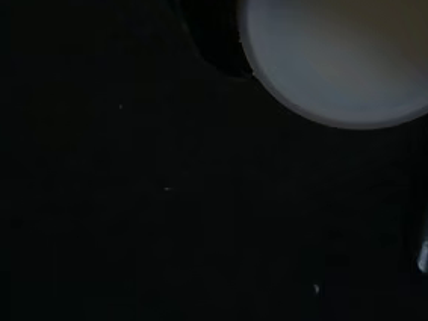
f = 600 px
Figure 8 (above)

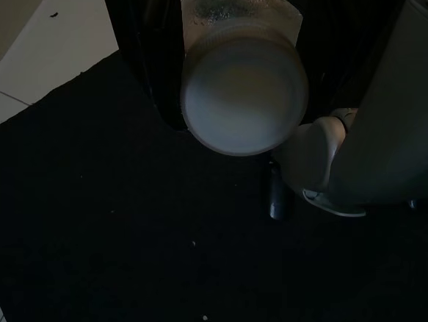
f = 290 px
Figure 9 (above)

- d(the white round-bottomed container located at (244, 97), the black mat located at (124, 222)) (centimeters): 53
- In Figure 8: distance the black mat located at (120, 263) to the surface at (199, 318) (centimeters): 9
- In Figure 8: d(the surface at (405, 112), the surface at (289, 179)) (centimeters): 47
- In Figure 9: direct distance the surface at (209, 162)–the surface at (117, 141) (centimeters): 20
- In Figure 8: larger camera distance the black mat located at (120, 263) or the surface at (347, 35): black mat located at (120, 263)
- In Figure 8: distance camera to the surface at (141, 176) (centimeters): 59
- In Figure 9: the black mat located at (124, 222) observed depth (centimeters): 56
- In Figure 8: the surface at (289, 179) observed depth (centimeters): 55
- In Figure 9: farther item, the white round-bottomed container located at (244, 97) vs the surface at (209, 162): surface at (209, 162)
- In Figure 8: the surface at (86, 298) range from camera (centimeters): 58
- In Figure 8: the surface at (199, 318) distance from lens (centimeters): 55
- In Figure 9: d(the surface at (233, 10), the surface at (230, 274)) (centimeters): 49
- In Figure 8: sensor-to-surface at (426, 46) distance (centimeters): 8
